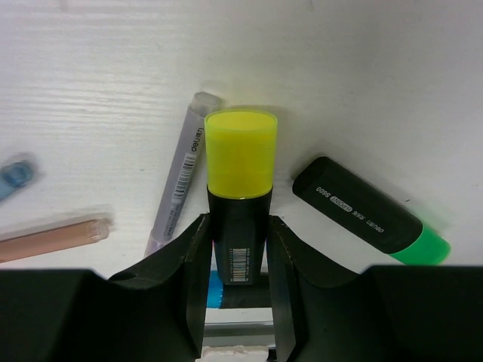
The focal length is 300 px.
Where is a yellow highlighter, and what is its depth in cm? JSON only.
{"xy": [240, 136], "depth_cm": 10.3}
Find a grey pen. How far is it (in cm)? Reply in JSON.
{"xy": [205, 103], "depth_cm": 11.7}
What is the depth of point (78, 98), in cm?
11.2
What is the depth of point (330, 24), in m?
0.101
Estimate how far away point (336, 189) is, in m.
0.136
